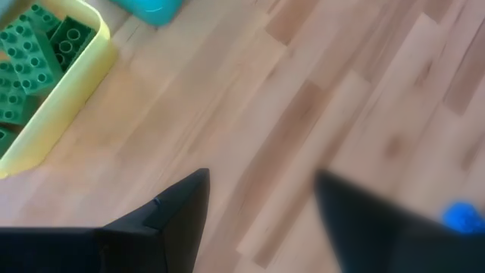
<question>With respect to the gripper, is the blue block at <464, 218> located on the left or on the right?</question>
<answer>right</answer>
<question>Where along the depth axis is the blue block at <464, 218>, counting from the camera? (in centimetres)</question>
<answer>approx. 31.5 cm</answer>
